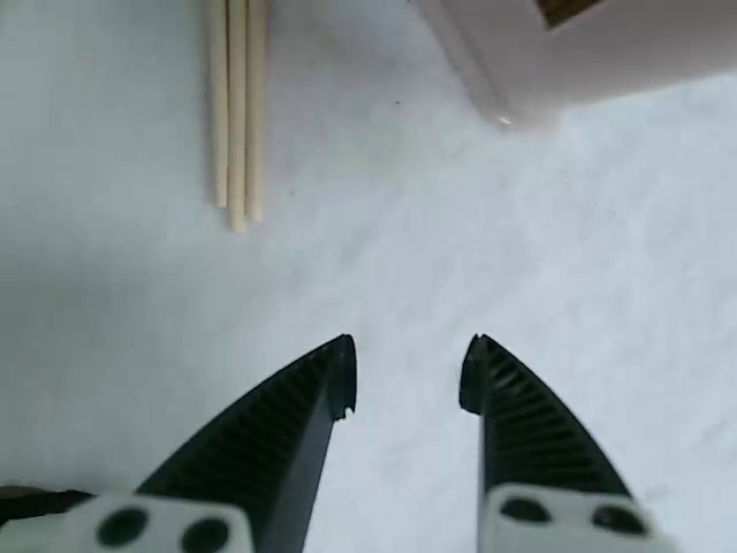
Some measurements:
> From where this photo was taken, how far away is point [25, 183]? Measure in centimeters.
16.3 centimeters
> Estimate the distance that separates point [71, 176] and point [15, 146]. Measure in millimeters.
18 millimeters
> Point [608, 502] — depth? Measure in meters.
0.077 meters
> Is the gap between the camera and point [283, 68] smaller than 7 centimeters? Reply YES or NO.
NO
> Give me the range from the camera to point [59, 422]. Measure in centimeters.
17.8 centimeters
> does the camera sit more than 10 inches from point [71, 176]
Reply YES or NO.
NO
